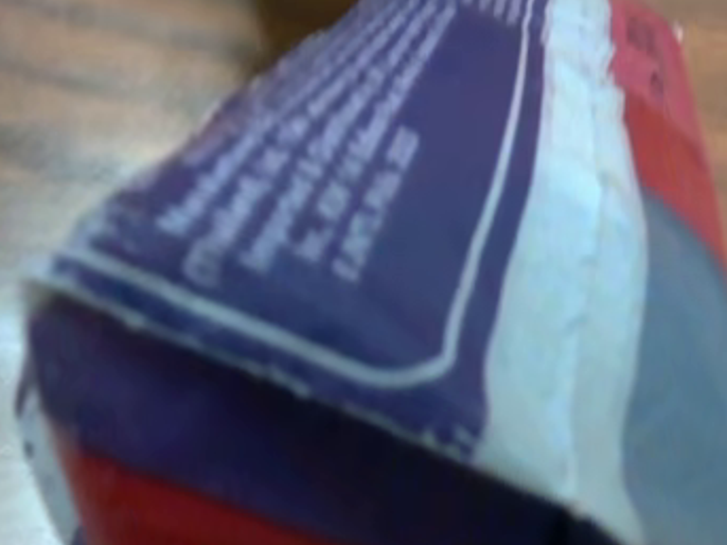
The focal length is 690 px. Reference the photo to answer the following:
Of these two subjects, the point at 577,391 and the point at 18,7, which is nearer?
the point at 577,391

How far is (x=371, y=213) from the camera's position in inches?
2.54

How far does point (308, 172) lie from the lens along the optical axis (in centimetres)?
6.7

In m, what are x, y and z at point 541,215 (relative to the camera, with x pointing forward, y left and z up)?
(0.073, -0.019, 0.006)

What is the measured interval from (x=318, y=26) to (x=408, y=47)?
74 millimetres

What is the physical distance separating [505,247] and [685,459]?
2.6 cm

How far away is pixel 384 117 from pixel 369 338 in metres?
0.03

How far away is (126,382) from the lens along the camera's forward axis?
0.05 metres

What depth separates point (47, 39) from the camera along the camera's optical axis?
15.2cm

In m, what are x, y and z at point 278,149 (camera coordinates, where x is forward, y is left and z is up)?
(0.069, 0.008, 0.012)

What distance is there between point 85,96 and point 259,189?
114 mm

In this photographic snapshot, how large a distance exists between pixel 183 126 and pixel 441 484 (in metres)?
0.13

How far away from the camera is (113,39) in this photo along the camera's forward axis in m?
0.15

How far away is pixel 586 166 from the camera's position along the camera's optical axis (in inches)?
3.29

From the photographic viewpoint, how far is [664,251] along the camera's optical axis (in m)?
0.08

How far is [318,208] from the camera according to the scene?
6.3 centimetres

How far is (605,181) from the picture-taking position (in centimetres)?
8.3

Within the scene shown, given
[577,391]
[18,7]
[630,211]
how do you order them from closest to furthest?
[577,391]
[630,211]
[18,7]

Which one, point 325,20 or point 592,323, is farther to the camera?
point 325,20

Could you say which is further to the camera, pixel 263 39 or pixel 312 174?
pixel 263 39

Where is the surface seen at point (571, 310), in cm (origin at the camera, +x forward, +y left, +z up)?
(6.5, -2.0, -0.4)

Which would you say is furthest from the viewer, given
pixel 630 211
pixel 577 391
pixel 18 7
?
pixel 18 7
